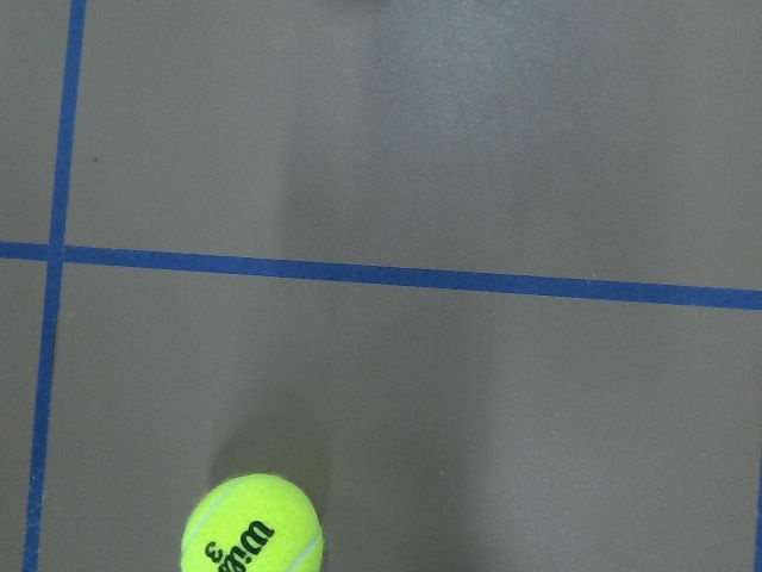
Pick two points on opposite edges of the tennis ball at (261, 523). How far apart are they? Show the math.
True span ≈ 6.3 cm
Edges: (187, 523), (318, 523)
Span in the image = 318 - 187 = 131 px
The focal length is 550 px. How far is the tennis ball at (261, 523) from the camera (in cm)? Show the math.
Depth = focal length · true span / span in the image = 550 · 6.3 / 131 = 26.5 cm
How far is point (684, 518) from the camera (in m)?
0.286
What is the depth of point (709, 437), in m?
0.285
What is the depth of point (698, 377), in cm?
28.6
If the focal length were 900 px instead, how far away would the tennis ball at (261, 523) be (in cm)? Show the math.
Depth = focal length · true span / span in the image = 900 · 6.3 / 131 = 43.3 cm
